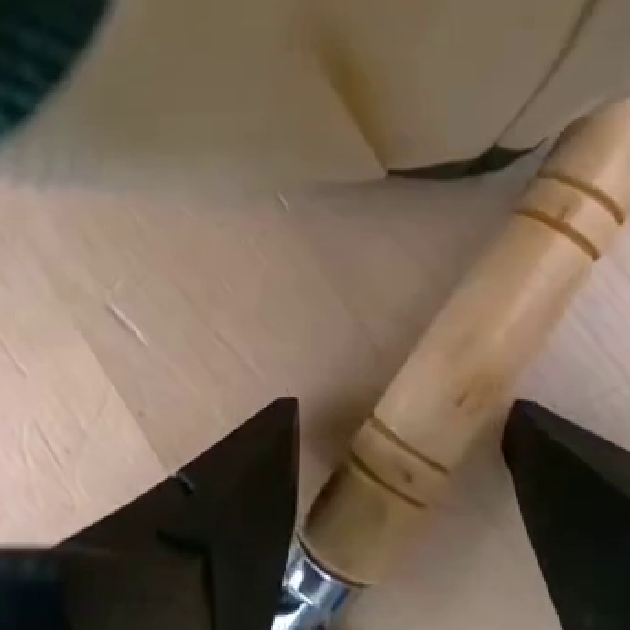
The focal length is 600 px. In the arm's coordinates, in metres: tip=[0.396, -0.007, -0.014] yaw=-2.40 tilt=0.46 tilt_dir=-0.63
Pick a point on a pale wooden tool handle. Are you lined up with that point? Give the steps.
Pale wooden tool handle: at (445, 396)
Going straight down, the gripper lands at: (414, 429)
Gap right in the image ≈ 0.005 m
Gap up in the image ≈ 0.007 m
Image right, in the arm's axes = (cos(yaw), sin(yaw)) = (cos(-2.40), sin(-2.40)) = (-0.737, -0.675)
Image up, in the arm's axes = (-sin(yaw), cos(yaw)) = (0.675, -0.737)
Move = gap right * image right + gap up * image up = 0.005 * (-0.737, -0.675) + 0.007 * (0.675, -0.737) = (0.001, -0.009) m
Goal = tip + move = (0.396, -0.007) + (0.001, -0.009) = (0.397, -0.016) m
Length of the move = sqrt(0.001^2 + (-0.009)^2) = 0.009 m
Lined up (within 0.02 m)? 0.009 < 0.02, so yes
